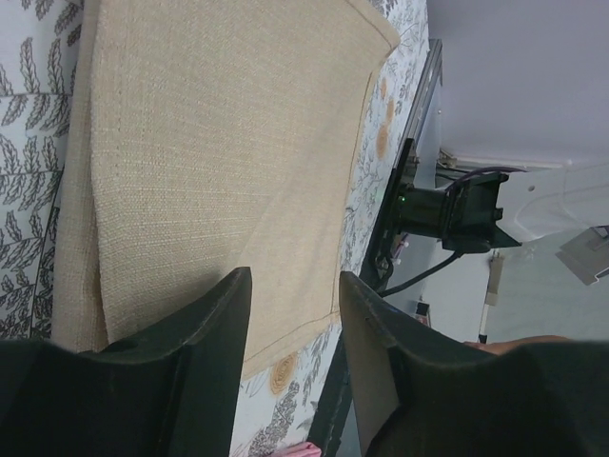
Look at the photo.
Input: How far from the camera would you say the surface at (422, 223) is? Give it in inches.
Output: 18.7 in.
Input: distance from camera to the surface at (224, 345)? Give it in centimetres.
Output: 9.7 cm.
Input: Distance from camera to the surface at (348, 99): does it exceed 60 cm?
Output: No.
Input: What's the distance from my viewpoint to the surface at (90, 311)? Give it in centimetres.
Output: 12.0 cm.
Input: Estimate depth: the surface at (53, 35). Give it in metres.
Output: 0.108 m.
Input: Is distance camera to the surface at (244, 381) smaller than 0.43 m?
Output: Yes.
